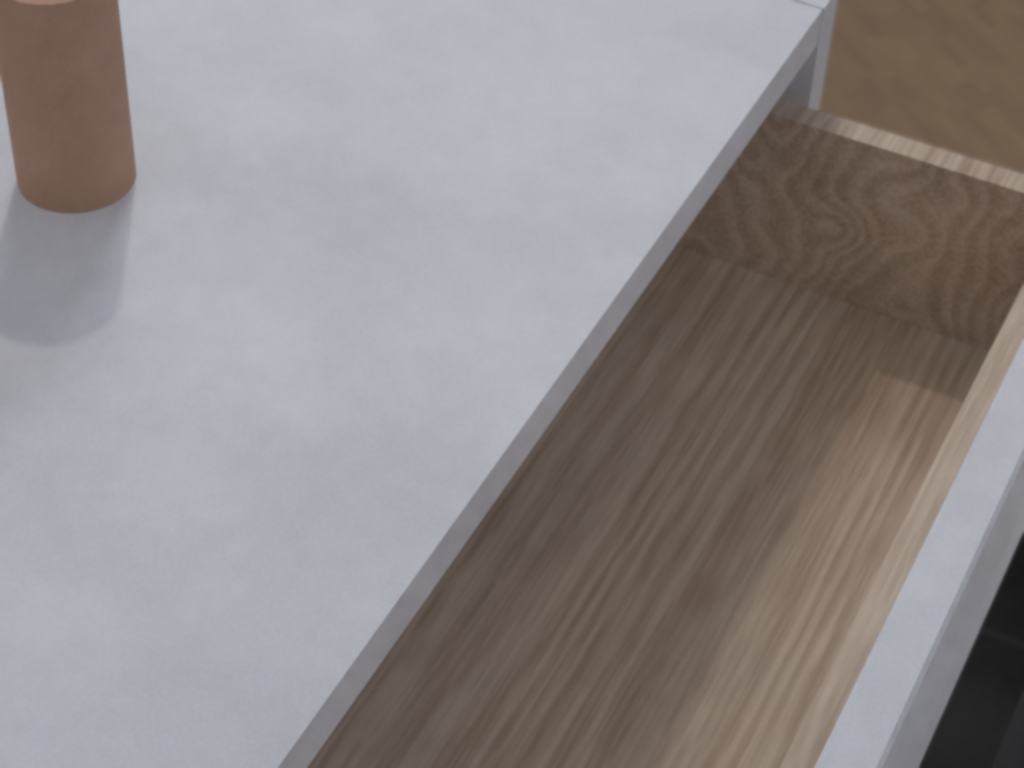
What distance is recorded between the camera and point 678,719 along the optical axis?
1.705ft

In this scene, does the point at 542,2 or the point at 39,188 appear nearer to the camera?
the point at 39,188

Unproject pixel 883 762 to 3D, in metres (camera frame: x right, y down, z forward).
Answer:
(0.074, 0.075, 0.426)

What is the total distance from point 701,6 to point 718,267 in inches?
3.42

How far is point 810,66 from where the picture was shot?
608mm

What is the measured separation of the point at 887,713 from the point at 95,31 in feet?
0.76

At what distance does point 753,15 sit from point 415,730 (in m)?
0.22

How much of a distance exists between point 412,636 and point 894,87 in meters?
2.36

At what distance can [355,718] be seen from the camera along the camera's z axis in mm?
516

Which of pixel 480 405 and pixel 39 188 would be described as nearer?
pixel 480 405

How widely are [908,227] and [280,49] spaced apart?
7.22 inches

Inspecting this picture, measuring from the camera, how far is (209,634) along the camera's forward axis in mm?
424

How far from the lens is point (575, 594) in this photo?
21.56 inches

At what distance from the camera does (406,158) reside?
538 mm

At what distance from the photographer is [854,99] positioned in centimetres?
276.6

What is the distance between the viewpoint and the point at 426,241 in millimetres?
515

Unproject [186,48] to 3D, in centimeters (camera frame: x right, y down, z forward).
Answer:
(-8.7, -8.9, 57.0)

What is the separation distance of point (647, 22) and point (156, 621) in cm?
24.3

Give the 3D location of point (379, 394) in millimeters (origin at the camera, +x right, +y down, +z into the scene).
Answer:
(-29, 2, 476)

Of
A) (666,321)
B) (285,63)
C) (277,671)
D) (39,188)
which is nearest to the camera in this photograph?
(277,671)

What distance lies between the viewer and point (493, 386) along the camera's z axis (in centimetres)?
47.9

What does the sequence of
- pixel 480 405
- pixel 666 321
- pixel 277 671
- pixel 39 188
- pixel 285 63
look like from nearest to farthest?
pixel 277 671 < pixel 480 405 < pixel 39 188 < pixel 285 63 < pixel 666 321
